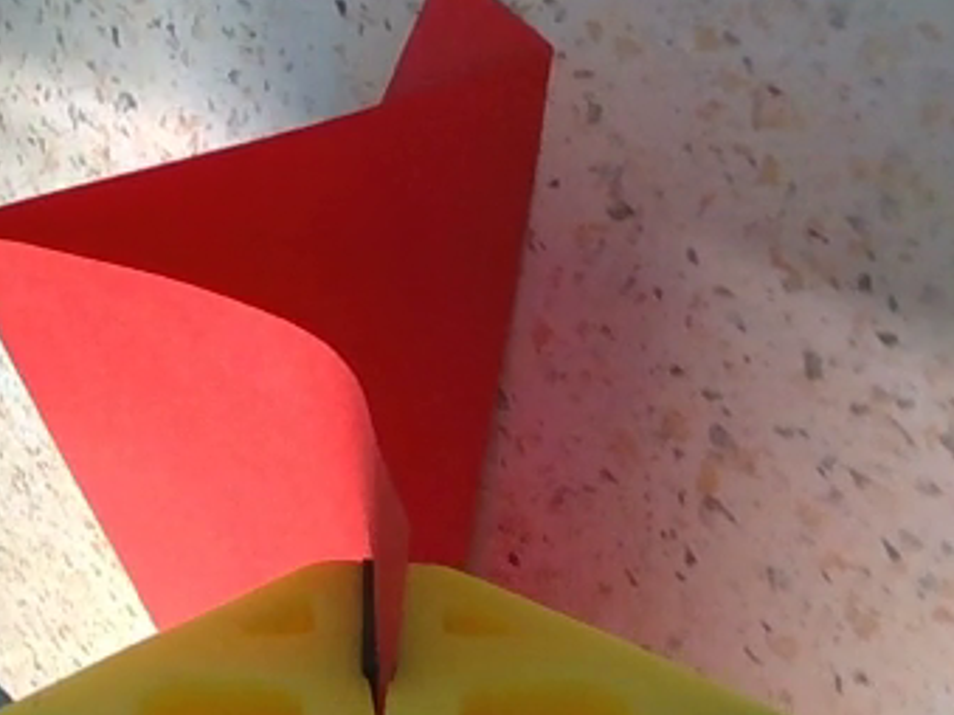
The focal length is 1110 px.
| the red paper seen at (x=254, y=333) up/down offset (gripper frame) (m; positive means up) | +0.011 |
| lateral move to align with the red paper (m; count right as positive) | -0.013 |
